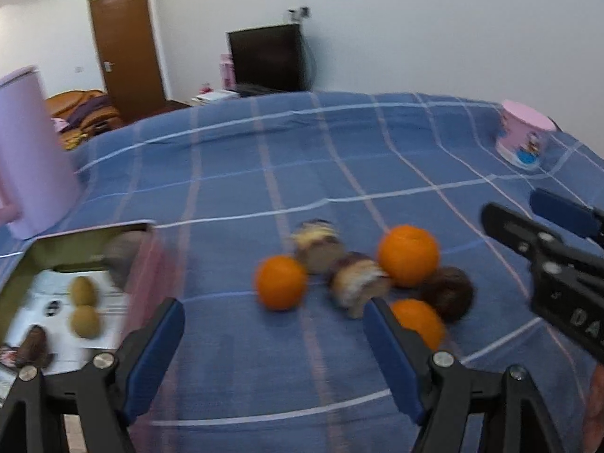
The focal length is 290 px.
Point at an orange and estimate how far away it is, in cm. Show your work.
Pixel: (281, 277)
Endpoints: (281, 255), (281, 310)
Size in pixels = 310 - 255 = 55 px
Real size ≈ 3.6 cm
Depth = focal length * real size / size in pixels = 290 * 3.6 / 55 = 19.0 cm
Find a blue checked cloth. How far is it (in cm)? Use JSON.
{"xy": [274, 413], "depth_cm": 13.1}
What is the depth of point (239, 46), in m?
1.720
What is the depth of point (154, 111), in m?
3.859
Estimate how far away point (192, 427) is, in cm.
12.6
